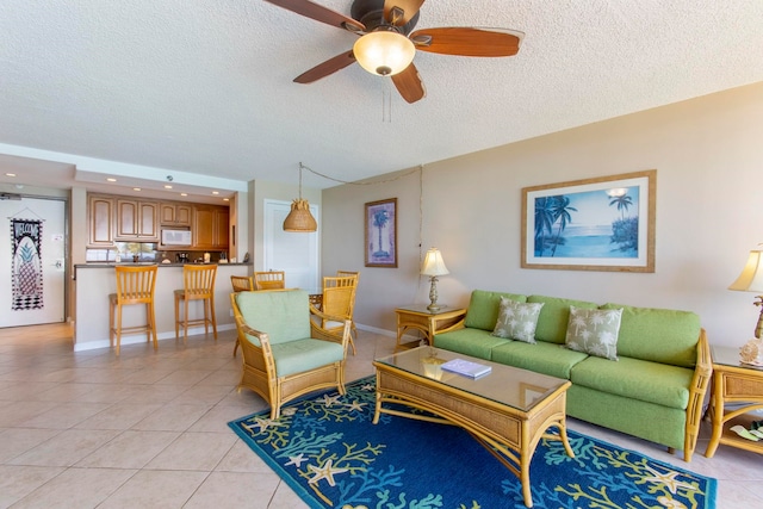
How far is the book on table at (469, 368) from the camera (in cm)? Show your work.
Edge pixels: (445, 362), (487, 374)
Actual size ~ 29.8 cm
Size in the image = sqrt((487 - 445)**2 + (374 - 362)**2) = 44 px
Focal length ~ 340 px
Depth = focal length * actual size / size in the image = 340 * 29.8 / 44 = 230.3 cm
